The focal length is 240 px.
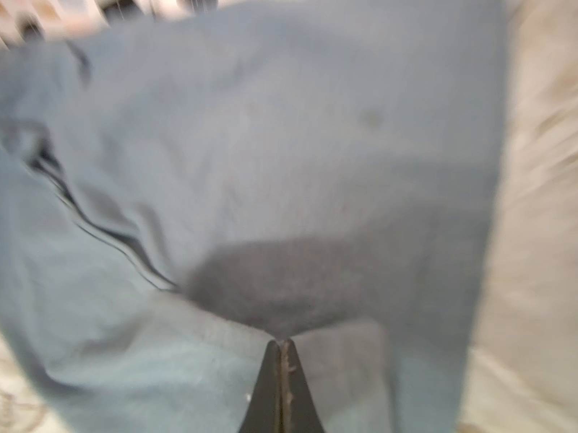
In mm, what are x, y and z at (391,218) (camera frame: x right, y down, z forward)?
(65, 1, 157)

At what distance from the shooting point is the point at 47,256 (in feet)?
0.642

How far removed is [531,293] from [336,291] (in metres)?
0.100

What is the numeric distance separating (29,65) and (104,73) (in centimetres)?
13.5

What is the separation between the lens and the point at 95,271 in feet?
0.602

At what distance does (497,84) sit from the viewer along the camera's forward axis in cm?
16.6

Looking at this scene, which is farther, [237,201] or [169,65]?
[169,65]

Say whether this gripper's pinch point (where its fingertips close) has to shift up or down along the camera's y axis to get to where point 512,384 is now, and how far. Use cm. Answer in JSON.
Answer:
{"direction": "down", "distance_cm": 2.8}

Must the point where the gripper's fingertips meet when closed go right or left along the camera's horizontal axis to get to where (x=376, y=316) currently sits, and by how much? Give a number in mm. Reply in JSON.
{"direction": "right", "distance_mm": 55}

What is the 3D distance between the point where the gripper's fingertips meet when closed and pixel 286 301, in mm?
61

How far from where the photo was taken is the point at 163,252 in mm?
178

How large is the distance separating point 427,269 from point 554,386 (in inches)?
2.76

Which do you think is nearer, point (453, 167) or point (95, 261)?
point (453, 167)

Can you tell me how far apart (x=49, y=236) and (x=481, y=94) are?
34.5 centimetres

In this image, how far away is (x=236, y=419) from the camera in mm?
141

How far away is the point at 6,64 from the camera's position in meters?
0.306

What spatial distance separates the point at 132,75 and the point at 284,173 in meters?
0.201

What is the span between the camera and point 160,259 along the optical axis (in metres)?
0.176

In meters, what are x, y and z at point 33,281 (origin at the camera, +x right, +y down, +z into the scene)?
(-0.210, 0.050, 0.194)

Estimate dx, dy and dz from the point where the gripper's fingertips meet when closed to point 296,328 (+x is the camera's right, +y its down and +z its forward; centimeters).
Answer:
(0.8, 1.5, 5.6)

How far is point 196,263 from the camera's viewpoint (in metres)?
0.172

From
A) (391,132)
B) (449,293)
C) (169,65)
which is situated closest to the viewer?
(449,293)

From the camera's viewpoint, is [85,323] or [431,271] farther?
[85,323]

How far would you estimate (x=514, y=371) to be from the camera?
126 mm

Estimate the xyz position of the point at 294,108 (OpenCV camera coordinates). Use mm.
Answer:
(4, -80, 193)

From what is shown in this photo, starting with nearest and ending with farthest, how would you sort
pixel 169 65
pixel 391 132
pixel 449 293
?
pixel 449 293 → pixel 391 132 → pixel 169 65

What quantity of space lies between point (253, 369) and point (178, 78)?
241 mm
